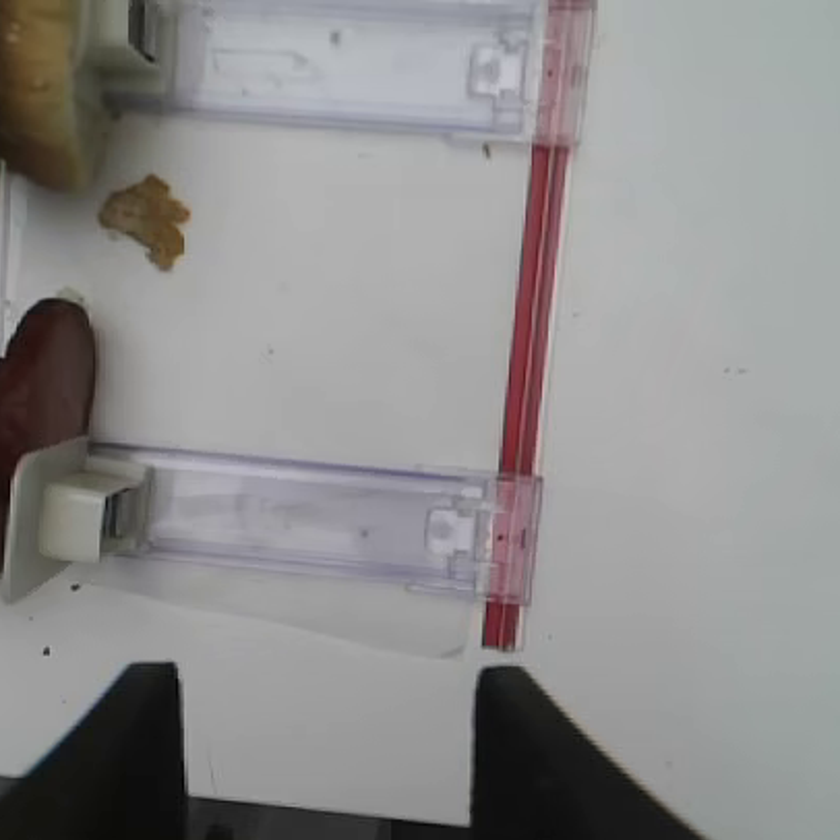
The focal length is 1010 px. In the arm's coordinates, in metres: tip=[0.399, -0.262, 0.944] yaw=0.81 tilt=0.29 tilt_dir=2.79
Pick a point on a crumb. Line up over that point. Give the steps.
Crumb: at (143, 212)
Spot straight below the gripper: (396, 506)
Gap right in the picture ≈ -0.074 m
Gap up in the picture ≈ 0.085 m
Picture right, in the arm's axes = (cos(yaw), sin(yaw)) = (cos(0.81), sin(0.81)) = (0.689, 0.724)
Picture up, in the arm's axes = (-sin(yaw), cos(yaw)) = (-0.724, 0.689)
Move = gap right × picture right + gap up × picture up = -0.074 × (0.689, 0.724) + 0.085 × (-0.724, 0.689) = (-0.113, 0.005) m
New position = tip + move = (0.399, -0.262) + (-0.113, 0.005) = (0.286, -0.257) m
Length of the move = √((-0.113)² + 0.005²) = 0.113 m
Lined up before moving (within 0.02 m)? 0.113 ≥ 0.02, so no
